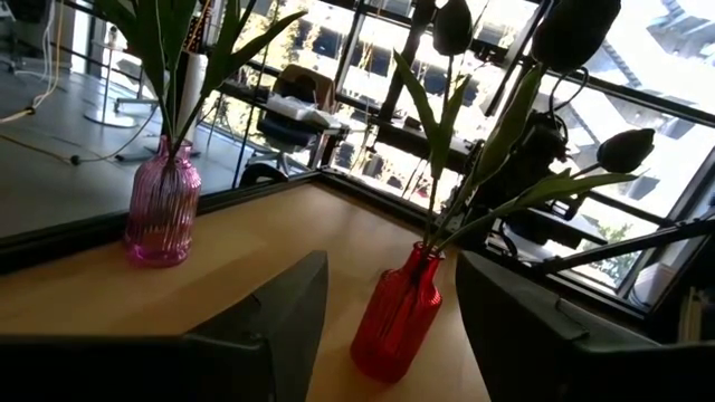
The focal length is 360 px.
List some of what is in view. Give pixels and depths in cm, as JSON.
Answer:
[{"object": "red vase", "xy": [397, 318], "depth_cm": 32.0}]

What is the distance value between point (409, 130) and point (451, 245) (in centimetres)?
54.2

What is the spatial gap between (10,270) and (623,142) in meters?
0.53

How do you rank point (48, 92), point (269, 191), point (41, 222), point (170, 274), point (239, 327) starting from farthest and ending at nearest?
point (48, 92)
point (41, 222)
point (269, 191)
point (170, 274)
point (239, 327)

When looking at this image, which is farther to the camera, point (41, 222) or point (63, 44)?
point (63, 44)

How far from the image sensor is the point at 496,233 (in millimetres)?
805

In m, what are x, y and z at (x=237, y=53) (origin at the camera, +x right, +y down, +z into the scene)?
(-0.106, -0.130, 0.308)

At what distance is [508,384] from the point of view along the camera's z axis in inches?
2.98

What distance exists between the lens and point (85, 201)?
2.01 meters

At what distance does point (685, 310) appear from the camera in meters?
0.63

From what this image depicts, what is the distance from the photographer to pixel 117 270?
340 millimetres

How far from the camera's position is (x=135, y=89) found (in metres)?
3.99

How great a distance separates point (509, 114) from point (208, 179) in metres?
2.93

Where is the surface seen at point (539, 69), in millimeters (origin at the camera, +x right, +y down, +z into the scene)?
(105, -79, 211)

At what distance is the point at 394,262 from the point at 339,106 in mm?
3229

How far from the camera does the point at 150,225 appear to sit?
353 millimetres

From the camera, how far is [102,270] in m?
0.33
